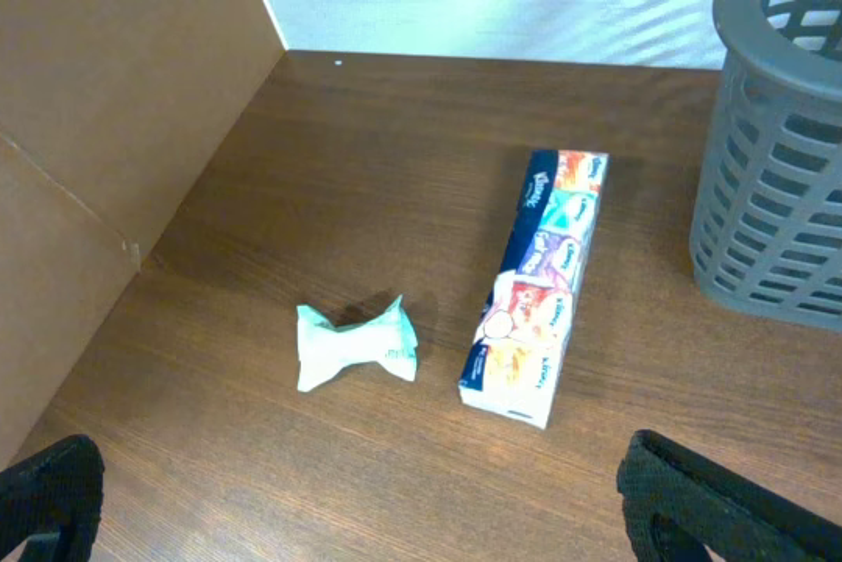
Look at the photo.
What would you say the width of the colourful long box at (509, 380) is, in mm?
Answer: Approximately 68mm
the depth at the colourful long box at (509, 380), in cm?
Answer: Approximately 40.6cm
